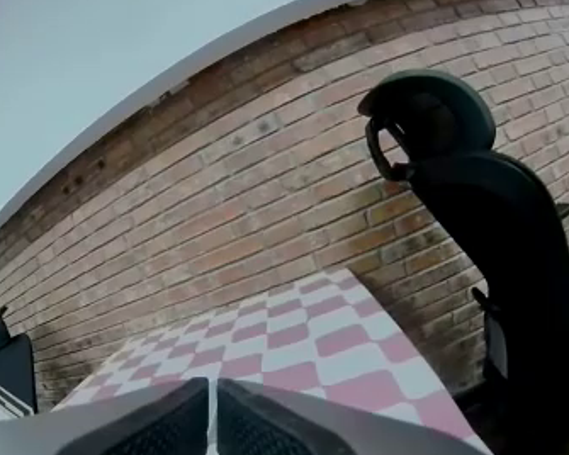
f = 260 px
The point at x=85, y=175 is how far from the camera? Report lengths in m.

0.723m

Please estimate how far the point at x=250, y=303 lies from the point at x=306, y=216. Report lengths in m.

0.298m

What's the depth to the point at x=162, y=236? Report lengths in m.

0.749m

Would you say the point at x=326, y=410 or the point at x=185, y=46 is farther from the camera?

The point at x=185, y=46

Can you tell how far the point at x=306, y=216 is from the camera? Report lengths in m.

0.746m

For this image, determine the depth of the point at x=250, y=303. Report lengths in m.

0.732m

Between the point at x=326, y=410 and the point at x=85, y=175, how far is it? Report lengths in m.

0.988m

